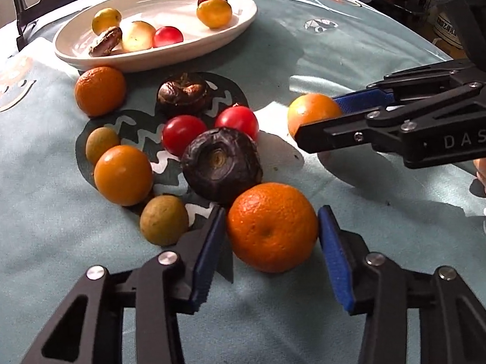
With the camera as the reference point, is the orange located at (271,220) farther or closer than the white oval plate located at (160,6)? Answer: closer
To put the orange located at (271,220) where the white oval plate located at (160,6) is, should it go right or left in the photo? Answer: left
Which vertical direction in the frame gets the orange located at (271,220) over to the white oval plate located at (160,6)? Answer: up
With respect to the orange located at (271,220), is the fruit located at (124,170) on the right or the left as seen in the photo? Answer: left
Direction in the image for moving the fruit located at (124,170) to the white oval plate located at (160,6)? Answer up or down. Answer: up
